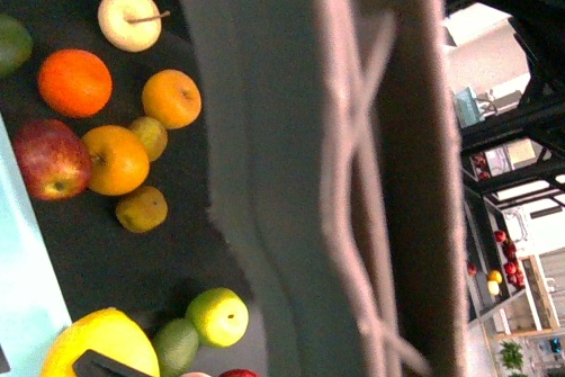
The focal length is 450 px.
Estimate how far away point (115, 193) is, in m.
0.512
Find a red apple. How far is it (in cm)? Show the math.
Location: (52, 156)
Edge pixels: (40, 120), (66, 197)
Size in pixels = sqrt((66 - 40)^2 + (197 - 120)^2) = 81 px
Physical size: about 8.0 cm
Distance from the camera = focal length * physical size / size in pixels = 450 * 8.0 / 81 = 44.4 cm
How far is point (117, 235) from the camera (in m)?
0.546
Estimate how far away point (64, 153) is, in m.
0.438
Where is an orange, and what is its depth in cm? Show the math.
Location: (74, 78)
Edge pixels: (74, 50), (74, 117)
Size in pixels = 117 - 50 = 67 px
Physical size: about 7.3 cm
Distance from the camera = focal length * physical size / size in pixels = 450 * 7.3 / 67 = 49.0 cm
